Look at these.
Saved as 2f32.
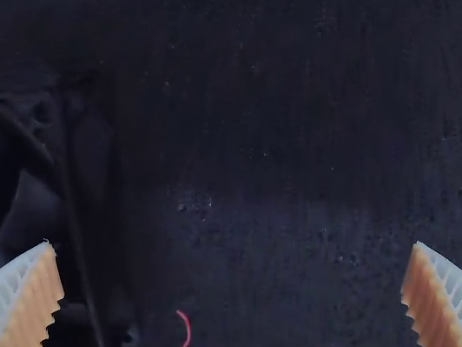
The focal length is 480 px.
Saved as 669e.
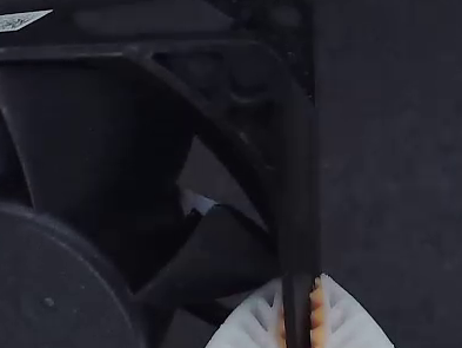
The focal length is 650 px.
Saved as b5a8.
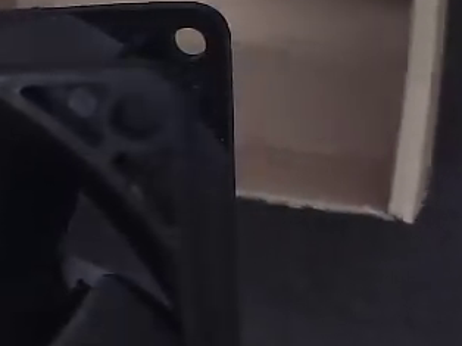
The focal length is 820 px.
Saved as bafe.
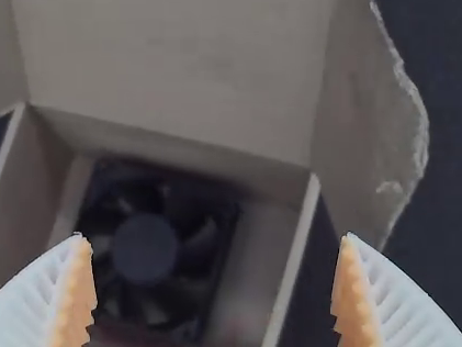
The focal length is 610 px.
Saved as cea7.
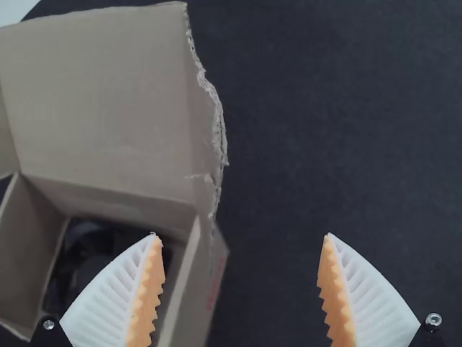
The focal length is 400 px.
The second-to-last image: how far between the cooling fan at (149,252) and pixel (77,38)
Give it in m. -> ~0.137 m
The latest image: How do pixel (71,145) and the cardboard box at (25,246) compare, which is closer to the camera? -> pixel (71,145)
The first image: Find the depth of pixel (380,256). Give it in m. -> ~0.132 m
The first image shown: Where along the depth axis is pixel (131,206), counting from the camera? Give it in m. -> ~0.132 m
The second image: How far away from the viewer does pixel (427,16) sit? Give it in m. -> ~0.226 m
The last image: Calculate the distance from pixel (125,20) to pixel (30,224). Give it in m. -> ~0.204 m
